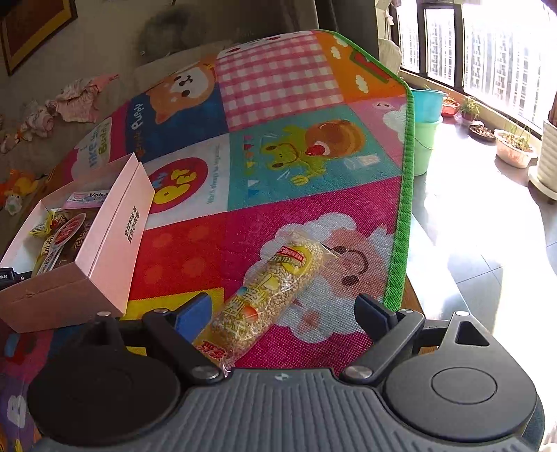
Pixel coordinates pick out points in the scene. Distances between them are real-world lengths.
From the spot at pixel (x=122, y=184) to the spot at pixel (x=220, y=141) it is 189 mm.
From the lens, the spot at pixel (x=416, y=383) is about 48 mm away.
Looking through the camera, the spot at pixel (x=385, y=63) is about 1059 mm away.
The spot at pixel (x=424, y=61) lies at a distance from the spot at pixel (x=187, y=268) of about 3362 mm.
